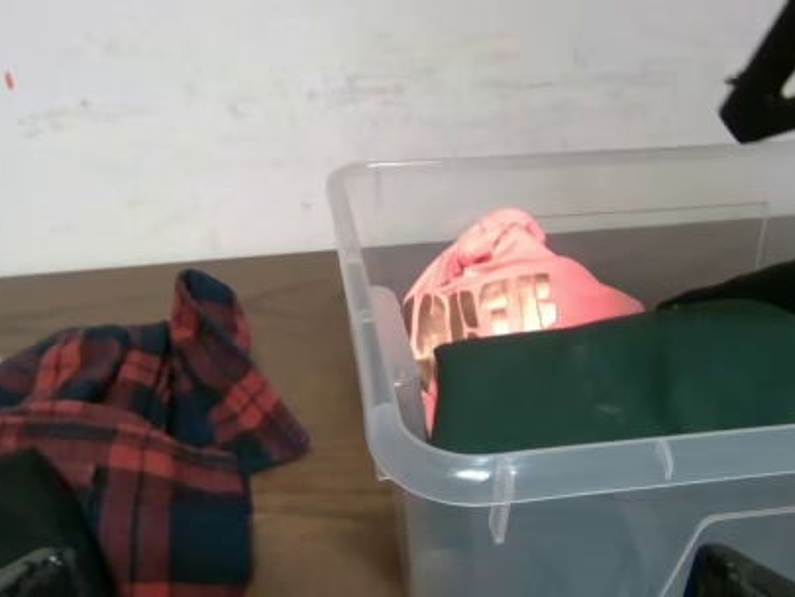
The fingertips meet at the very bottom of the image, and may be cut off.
Give the distance from the end effector fingertips to the dark garment at (709, 366). (Unit: cm) Answer in JSON.
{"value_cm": 23.5}
What is the separation between the fingertips and the plaid cloth at (142, 403)? (Unit: cm) Answer in JSON.
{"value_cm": 26.7}
What distance separates the pink garment at (495, 287) from the camera? (Unit: cm) Answer in JSON.
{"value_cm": 36.9}
Gripper pointing at the pink garment at (495, 287) with under 4 cm of offset from its axis? Answer in JSON.
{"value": false}
